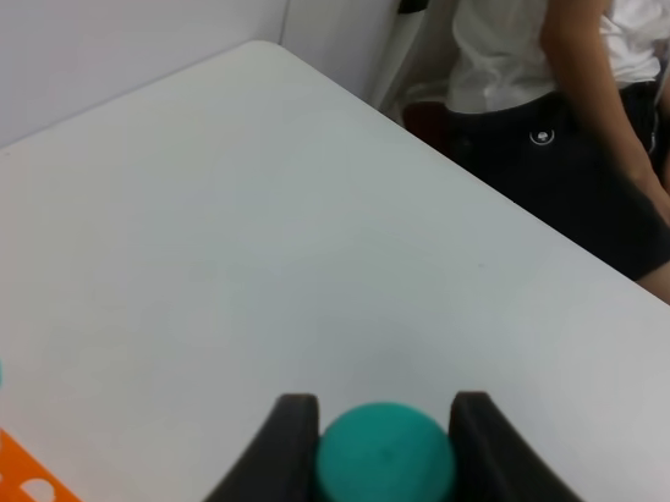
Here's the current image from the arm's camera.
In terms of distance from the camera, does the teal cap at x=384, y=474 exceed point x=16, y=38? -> No
